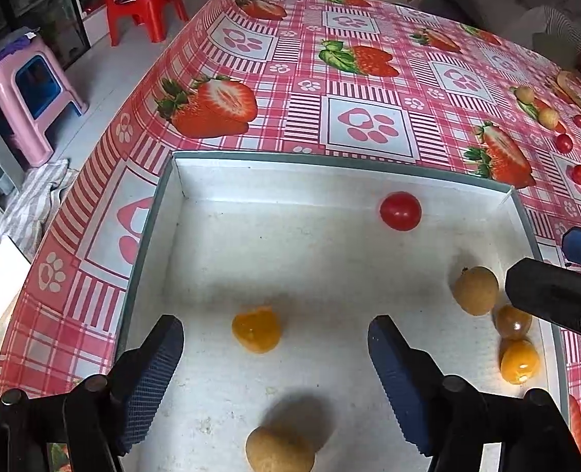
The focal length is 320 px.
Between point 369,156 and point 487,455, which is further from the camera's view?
point 369,156

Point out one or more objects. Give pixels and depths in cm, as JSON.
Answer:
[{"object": "pink stool", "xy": [31, 101], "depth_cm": 82.9}, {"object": "cherry tomato", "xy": [399, 210], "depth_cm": 16.9}, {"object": "white tray", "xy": [324, 163], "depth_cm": 16.2}]

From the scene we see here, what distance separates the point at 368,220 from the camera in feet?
0.591

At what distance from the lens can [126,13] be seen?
1.277m

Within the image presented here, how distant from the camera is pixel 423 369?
0.081 m

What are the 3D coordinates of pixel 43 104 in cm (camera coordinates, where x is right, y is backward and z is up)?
(-96.8, -89.2, 52.7)

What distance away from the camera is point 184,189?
17.3 centimetres

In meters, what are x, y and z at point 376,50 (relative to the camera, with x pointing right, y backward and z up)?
(0.102, -0.314, 0.214)

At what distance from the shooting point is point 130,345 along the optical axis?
0.370 ft

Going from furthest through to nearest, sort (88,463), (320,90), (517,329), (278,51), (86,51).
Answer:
(86,51)
(278,51)
(320,90)
(517,329)
(88,463)

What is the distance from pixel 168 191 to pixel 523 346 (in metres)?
0.206

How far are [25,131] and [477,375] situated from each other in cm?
133.9

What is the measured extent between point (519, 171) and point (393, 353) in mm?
236

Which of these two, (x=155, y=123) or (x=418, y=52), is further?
(x=418, y=52)

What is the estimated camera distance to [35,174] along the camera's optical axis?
89.7 centimetres

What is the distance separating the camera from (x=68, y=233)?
0.408 ft

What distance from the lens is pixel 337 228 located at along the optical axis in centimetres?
17.6

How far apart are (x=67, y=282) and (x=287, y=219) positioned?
121mm
